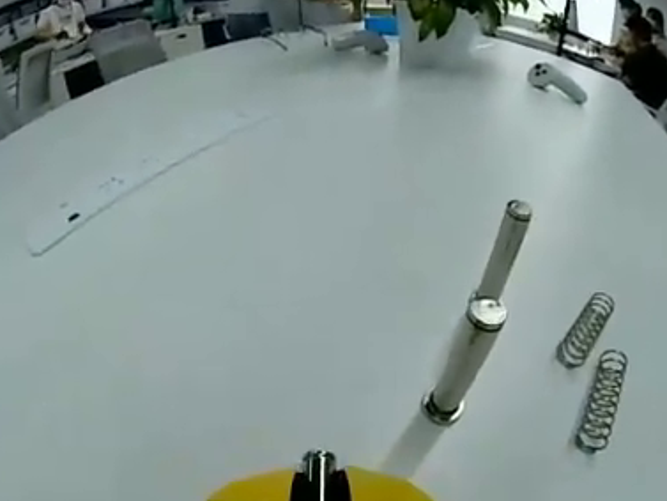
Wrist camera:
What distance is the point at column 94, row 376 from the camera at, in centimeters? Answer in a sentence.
From where the picture was taken, the point at column 94, row 376 is about 14 cm away.
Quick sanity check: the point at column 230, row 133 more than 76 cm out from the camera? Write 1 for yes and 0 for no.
0
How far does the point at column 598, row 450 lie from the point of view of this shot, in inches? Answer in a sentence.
The point at column 598, row 450 is at a depth of 4 in.
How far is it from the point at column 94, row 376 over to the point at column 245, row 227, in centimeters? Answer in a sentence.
The real-world distance between the point at column 94, row 376 and the point at column 245, row 227 is approximately 12 cm.
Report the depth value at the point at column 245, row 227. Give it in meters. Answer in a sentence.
The camera is separated from the point at column 245, row 227 by 0.23 m.
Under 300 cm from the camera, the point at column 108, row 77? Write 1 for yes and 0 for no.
1
